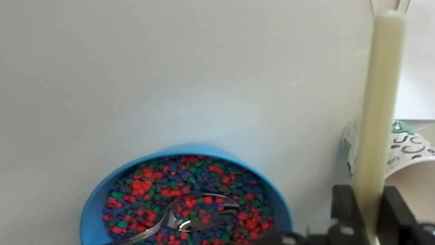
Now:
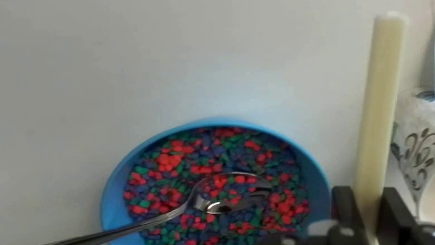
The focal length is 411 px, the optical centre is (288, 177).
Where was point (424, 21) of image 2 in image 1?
[370, 50]
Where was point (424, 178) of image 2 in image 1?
hidden
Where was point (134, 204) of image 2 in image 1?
[112, 225]
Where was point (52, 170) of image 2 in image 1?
[41, 195]
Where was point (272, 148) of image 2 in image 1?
[235, 171]
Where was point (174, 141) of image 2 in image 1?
[145, 168]
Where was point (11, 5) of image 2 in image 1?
out of view
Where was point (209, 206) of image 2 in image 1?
[181, 225]
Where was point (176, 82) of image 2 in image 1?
[147, 114]
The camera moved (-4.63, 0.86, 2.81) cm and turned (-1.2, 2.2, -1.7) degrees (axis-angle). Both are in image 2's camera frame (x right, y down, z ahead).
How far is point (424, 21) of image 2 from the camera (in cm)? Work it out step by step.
In image 1: (370, 50)
Lens distortion: small
Corrected for the turn = (370, 50) rotated by (1.2, -2.2, 1.7) degrees = (358, 44)
Shift in x = 358 − 424 = -66 px
Pixels from centre = 358 − 288 = 70 px
Depth = (focal length × move right − pixels from centre × move ahead) ÷ shift = (411 × (-4.63) − 70 × 2.81) ÷ (-66) = (-1902.93 − 196.7) ÷ (-66) = -2099.63 ÷ (-66) = 31.8 cm
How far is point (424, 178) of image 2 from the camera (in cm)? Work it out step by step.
In image 1: hidden, so can't triangulate
Depth by eye ≈ 27.3 cm
